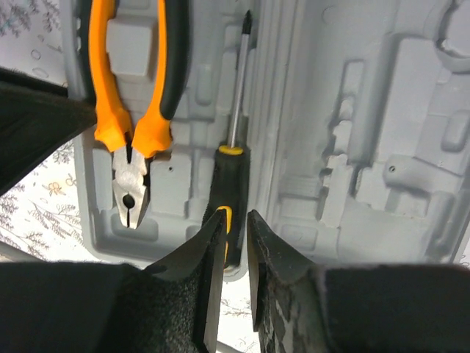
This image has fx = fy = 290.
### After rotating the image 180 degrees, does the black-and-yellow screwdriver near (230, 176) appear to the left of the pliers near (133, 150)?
yes

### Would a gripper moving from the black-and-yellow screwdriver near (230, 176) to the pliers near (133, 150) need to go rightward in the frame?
no

